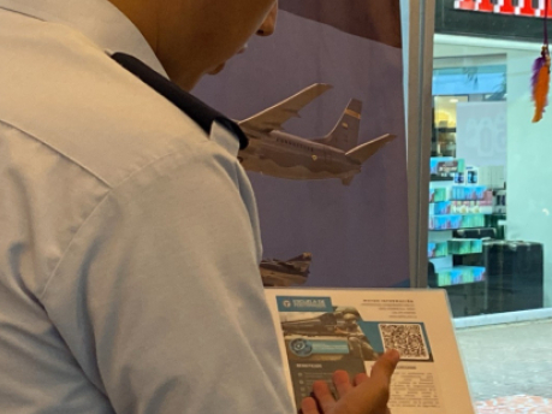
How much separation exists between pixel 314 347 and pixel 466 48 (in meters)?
9.30

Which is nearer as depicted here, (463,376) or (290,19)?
(463,376)

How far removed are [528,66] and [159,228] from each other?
36.1ft

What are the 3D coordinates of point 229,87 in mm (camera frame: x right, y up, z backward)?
(-122, 321, -3363)

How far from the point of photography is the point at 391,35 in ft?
12.1

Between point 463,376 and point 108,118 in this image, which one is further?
point 463,376

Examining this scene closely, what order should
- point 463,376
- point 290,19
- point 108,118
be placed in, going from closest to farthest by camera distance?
point 108,118 → point 463,376 → point 290,19

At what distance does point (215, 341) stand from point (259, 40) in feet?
8.08

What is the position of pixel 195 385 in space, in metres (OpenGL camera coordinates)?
(-0.06, -0.14, -0.99)

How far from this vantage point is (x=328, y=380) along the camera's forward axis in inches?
67.6

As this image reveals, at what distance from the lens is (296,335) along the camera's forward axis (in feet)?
6.39

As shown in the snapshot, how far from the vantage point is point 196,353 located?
38.9 inches

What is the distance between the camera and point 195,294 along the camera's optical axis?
3.21 ft

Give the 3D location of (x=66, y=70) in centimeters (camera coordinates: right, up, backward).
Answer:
(-17, 11, -105)

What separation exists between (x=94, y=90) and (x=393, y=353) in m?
0.63

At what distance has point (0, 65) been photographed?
107cm

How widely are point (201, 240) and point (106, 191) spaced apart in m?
0.08

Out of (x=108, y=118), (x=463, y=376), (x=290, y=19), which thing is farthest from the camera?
(x=290, y=19)

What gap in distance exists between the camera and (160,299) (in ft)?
3.20

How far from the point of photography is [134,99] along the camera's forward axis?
40.5 inches

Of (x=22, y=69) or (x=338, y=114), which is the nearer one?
(x=22, y=69)

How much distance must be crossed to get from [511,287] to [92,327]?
10707mm

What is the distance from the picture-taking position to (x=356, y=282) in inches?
143
